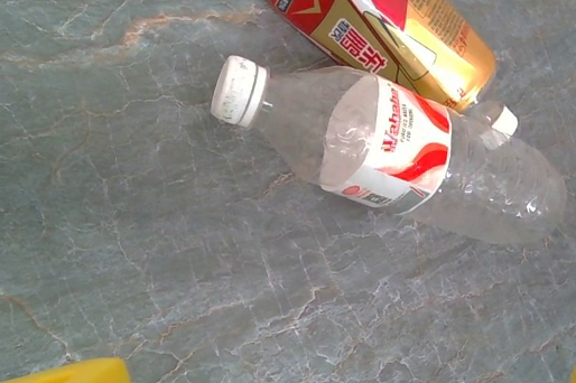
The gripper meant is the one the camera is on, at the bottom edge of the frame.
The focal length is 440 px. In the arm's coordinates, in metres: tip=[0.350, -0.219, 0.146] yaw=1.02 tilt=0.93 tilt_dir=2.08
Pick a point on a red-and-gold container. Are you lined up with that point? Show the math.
Red-and-gold container: pixel (382, 26)
Where the gripper would land if it went straight down: (192, 373)
Error right in the image ≈ 0.074 m
Error up in the image ≈ 0.186 m
Image right, in the arm's axes = (cos(yaw), sin(yaw)) = (cos(1.02), sin(1.02)) = (0.523, 0.852)
Image up, in the arm's axes = (-sin(yaw), cos(yaw)) = (-0.852, 0.523)
Move = error right * image right + error up * image up = 0.074 * (0.523, 0.852) + 0.186 * (-0.852, 0.523) = (-0.120, 0.160) m
Target = tip + move = (0.350, -0.219) + (-0.120, 0.160) = (0.230, -0.059) m
Distance to move = sqrt((-0.120)^2 + 0.160^2) = 0.200 m
Lined up (within 0.02 m)? 0.200 >= 0.02, so no
